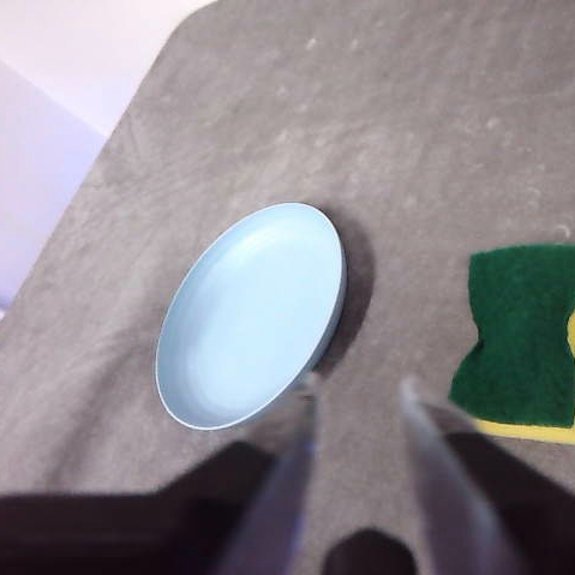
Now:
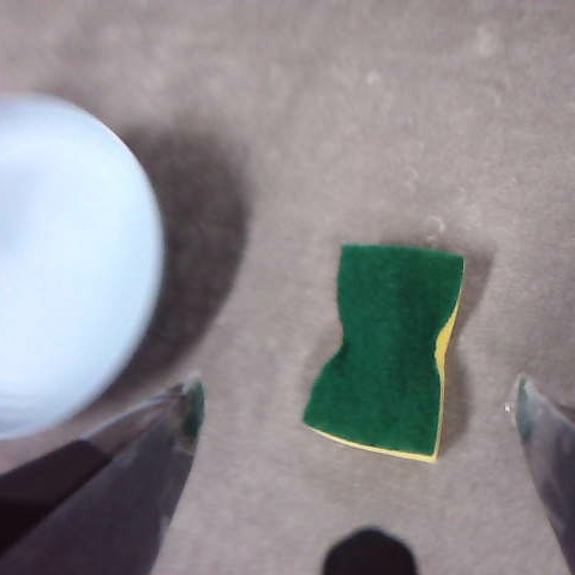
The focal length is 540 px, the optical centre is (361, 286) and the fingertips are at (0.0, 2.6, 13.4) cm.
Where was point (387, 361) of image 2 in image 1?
[519, 346]
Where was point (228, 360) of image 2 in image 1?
[382, 375]
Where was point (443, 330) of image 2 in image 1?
[573, 315]
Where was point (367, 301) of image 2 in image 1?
[495, 297]
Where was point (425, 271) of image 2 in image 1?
[549, 263]
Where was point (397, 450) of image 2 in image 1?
[536, 425]
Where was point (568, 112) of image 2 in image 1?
out of view
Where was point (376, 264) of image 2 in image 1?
[501, 264]
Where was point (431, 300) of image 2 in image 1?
[557, 288]
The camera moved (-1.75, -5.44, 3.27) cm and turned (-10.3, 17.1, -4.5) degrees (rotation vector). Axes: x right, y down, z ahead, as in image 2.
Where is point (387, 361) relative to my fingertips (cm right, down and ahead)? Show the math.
In image 1: (519, 346)
Lens distortion: small
Corrected for the turn = (519, 346) rotated by (10.3, -17.1, 4.5) degrees = (352, 253)
Disparity in y = 253 - 361 = -108 px
Pixels from centre = 253 - 286 = -33 px
Depth = (focal length * move down - pixels from centre * move ahead) / disparity = (540 * (-5.44) - (-33) * 3.27) / (-108) = (-2937.6 - (-107.91)) / (-108) = -2829.69 / (-108) = 26.2 cm
Right of the camera = (x - centre x) * depth / focal length = (387 - 361) * 26.2 / 540 = 1.3 cm
Down from the camera = (y - centre y) * depth / focal length = (361 - 286) * 26.2 / 540 = 3.6 cm
From the fingertips = (right, down, depth) - fingertips = (1.3, 3.6, 26.2) - (0.0, 2.6, 13.4) = (1.3, 1.0, 12.8) cm
Between the fingers? no
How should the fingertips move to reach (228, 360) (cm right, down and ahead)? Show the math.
In image 1: (382, 375)
Lens distortion: small
Corrected for the turn = (382, 375) rotated by (10.3, -17.1, 4.5) degrees = (215, 273)
Disparity in y = 273 - 360 = -87 px
Pixels from centre = 273 - 286 = -13 px
Depth = (focal length * move down - pixels from centre * move ahead) / disparity = (540 * (-5.44) - (-13) * 3.27) / (-87) = (-2937.6 - (-42.51)) / (-87) = -2895.09 / (-87) = 33.3 cm
Right of the camera = (x - centre x) * depth / focal length = (228 - 361) * 33.3 / 540 = -8.2 cm
Down from the camera = (y - centre y) * depth / focal length = (360 - 286) * 33.3 / 540 = 4.6 cm
From the fingertips = (right, down, depth) - fingertips = (-8.2, 4.6, 33.3) - (0.0, 2.6, 13.4) = (-8.2, 2.0, 19.9) cm
Between the fingers? no
